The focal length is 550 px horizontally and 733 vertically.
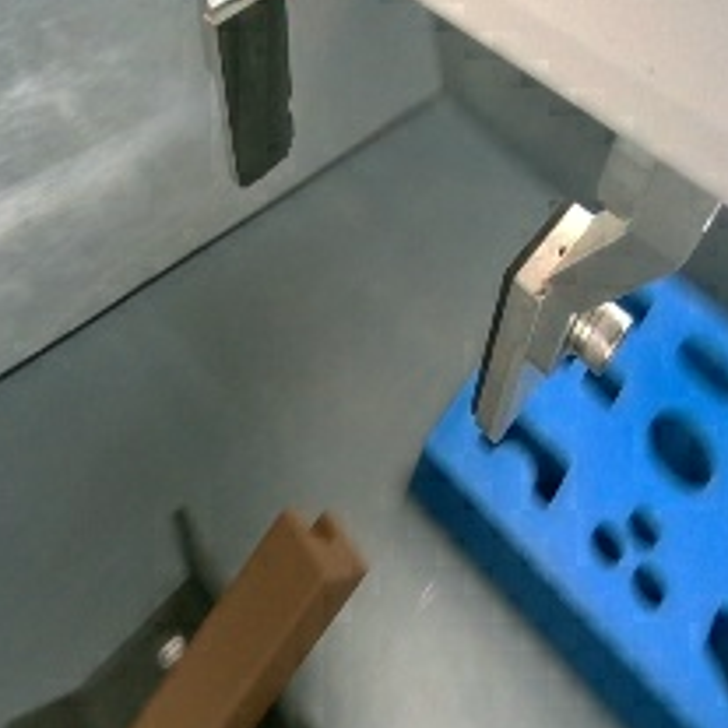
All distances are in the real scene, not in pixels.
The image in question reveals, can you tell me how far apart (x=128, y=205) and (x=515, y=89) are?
362 mm

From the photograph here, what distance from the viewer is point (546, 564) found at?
308 mm

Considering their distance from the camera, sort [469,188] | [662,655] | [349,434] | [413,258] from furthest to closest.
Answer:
[469,188], [413,258], [349,434], [662,655]

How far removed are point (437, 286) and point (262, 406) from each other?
16.8 cm

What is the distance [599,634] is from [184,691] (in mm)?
216

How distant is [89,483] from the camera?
33.9 cm

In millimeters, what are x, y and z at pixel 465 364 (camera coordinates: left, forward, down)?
(-78, 427, 0)

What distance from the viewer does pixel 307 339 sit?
415mm

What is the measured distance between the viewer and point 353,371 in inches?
16.09

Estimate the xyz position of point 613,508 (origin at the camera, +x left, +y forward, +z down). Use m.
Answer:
(-0.148, 0.331, 0.064)

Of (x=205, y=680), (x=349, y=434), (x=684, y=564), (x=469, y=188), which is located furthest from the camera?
(x=469, y=188)

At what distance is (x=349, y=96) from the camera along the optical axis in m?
0.51

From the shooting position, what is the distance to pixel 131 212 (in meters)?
0.40

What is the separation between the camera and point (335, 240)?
0.47 m

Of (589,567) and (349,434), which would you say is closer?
(589,567)

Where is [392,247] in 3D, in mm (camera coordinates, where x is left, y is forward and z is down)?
(-24, 471, -74)

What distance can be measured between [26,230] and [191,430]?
15.2 centimetres

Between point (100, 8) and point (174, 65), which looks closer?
point (100, 8)

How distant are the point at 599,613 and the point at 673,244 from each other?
0.25 meters

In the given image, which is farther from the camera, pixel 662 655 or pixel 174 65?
pixel 174 65

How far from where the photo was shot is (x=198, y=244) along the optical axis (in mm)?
431

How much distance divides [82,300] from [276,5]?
0.31 metres

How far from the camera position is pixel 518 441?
0.36 meters
